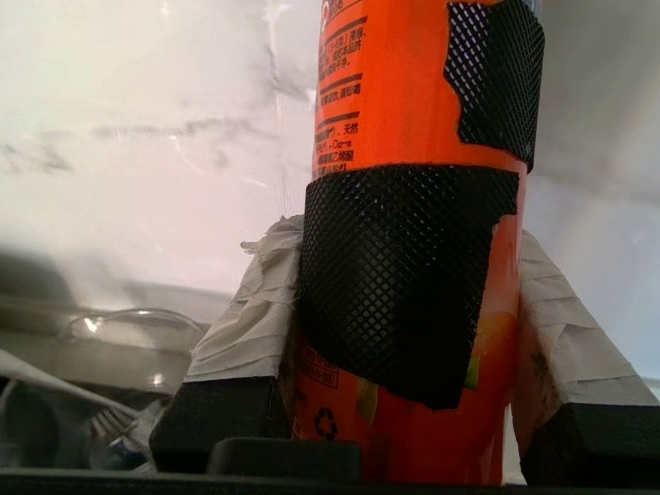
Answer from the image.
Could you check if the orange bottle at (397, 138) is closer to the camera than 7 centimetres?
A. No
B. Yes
A

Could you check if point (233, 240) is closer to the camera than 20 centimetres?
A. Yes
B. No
B

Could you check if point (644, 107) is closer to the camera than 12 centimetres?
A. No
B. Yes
A

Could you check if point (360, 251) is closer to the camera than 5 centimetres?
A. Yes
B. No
B

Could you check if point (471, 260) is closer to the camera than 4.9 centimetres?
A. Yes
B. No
B

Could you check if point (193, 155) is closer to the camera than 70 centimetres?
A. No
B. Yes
B

